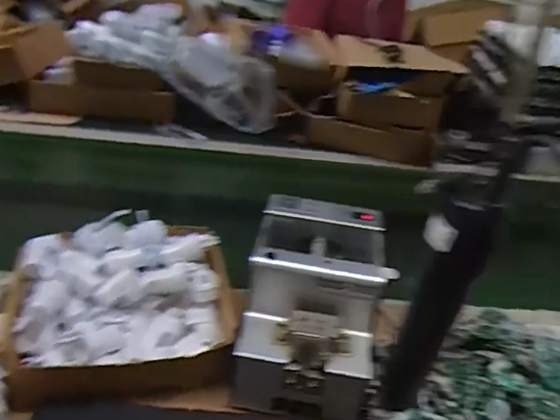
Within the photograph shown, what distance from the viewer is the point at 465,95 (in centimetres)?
120.5

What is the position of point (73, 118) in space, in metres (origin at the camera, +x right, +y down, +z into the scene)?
(-0.426, -0.190, 1.040)

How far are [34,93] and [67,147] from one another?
130 mm

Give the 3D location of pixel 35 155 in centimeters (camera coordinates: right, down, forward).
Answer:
(-52.7, -11.9, 108.7)

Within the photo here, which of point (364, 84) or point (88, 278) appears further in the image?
point (364, 84)

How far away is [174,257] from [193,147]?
1.593ft

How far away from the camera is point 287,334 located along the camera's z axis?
46.8 centimetres

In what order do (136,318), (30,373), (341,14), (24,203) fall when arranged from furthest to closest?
(341,14)
(24,203)
(136,318)
(30,373)

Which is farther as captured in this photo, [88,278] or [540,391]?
[88,278]

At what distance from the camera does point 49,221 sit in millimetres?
1133

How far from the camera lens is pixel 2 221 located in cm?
109.6

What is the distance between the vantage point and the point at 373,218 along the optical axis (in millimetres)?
532

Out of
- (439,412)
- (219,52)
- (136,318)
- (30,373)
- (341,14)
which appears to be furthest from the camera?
(341,14)

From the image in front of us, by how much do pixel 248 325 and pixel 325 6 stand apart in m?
1.35

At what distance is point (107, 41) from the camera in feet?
3.38

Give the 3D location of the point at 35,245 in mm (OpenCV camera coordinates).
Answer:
(-263, 38, 541)

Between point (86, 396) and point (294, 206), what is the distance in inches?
10.77

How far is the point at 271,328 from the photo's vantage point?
484 mm

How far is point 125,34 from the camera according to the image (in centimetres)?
105.5

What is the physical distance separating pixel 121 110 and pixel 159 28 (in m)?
0.21

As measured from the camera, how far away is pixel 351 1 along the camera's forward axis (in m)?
1.60

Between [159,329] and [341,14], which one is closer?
[159,329]

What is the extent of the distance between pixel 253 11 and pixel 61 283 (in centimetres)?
252.7
